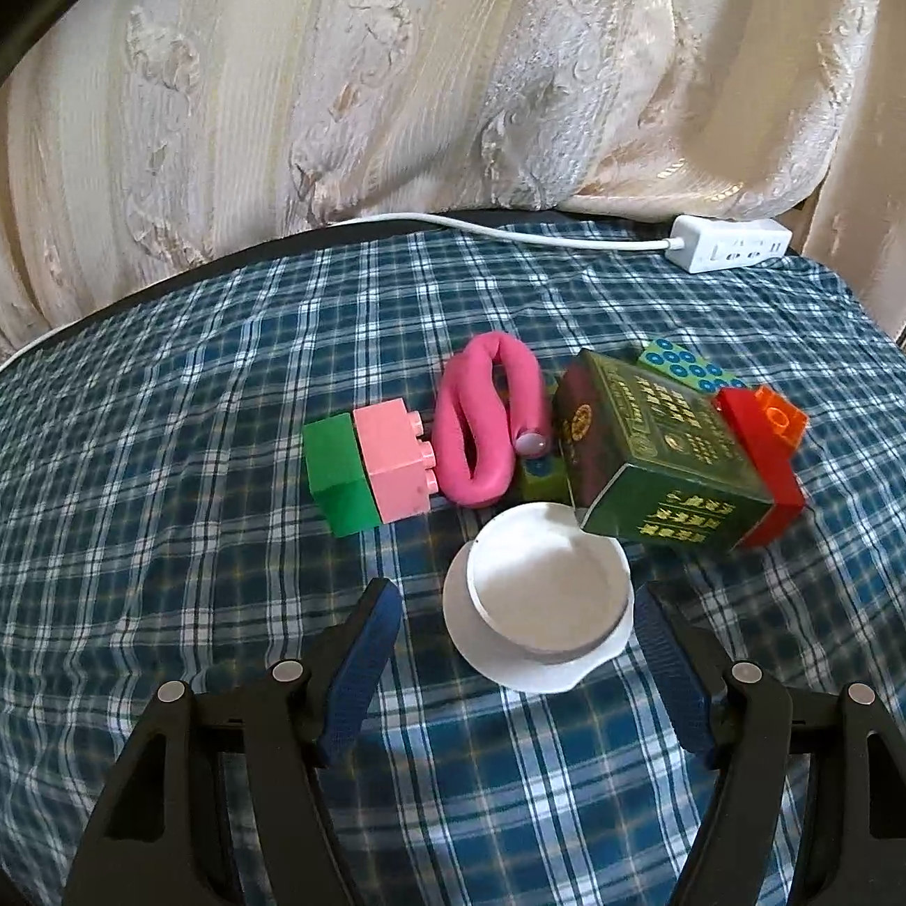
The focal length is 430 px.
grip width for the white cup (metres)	0.060
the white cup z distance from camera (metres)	0.115
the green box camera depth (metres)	0.120
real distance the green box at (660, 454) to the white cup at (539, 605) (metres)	0.055
